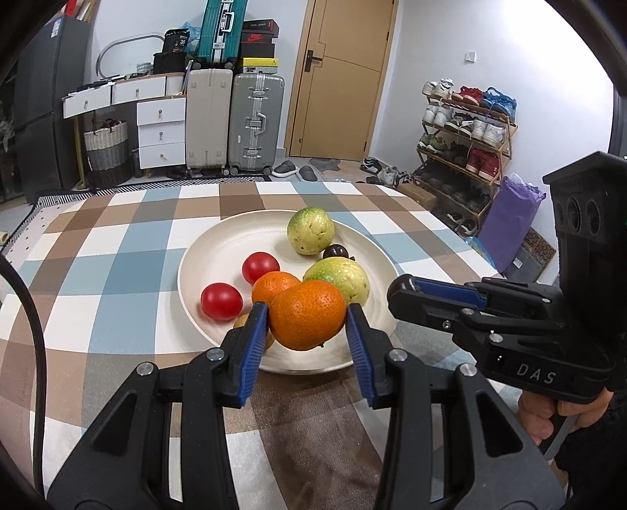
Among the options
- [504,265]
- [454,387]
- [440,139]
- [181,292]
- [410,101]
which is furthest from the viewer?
[410,101]

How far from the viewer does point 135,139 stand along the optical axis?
4.800ft

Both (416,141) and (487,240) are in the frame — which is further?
(416,141)

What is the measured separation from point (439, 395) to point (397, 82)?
9.603 ft

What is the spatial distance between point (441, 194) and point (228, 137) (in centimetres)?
172.0

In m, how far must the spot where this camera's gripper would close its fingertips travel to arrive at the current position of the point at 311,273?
0.086

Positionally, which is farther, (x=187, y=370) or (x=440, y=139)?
(x=440, y=139)

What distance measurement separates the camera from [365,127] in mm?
2448

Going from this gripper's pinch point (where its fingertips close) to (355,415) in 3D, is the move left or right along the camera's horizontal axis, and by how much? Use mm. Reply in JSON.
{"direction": "right", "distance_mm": 38}

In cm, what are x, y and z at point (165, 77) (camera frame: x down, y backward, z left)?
(-118.2, -115.8, 98.9)

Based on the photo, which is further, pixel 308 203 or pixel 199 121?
pixel 199 121

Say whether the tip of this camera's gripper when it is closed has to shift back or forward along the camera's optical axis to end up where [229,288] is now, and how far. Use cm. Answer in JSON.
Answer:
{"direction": "forward", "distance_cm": 7.0}

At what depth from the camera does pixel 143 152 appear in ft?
4.738

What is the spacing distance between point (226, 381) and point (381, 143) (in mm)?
2924

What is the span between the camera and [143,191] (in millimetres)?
379

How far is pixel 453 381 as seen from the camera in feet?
0.209

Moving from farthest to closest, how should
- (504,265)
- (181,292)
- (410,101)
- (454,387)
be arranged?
(410,101) > (504,265) > (181,292) > (454,387)

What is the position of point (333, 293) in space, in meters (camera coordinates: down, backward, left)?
(0.024, -0.123, -0.013)

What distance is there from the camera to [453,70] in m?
1.427

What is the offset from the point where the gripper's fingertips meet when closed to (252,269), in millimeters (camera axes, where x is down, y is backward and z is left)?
(-13, -99, 53)

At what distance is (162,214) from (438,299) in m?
0.372

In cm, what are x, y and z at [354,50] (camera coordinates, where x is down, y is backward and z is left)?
(-202.2, -183.4, -48.2)

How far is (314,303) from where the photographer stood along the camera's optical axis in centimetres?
11.7

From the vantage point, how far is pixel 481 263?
382mm

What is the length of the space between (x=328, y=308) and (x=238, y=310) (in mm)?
114

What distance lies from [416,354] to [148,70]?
212.2 cm

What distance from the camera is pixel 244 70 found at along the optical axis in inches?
53.63
